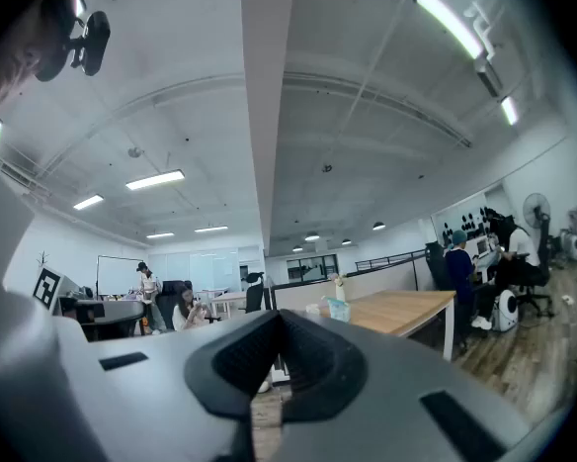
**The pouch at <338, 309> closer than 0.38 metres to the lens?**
no

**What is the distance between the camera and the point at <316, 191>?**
Roughly 460.5 centimetres from the viewpoint.

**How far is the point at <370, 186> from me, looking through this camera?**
About 459.4 centimetres from the camera.

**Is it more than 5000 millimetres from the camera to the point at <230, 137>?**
no

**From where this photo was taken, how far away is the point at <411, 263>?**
I'd estimate 160.1 centimetres.

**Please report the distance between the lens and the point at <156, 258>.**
Roughly 477.9 centimetres.

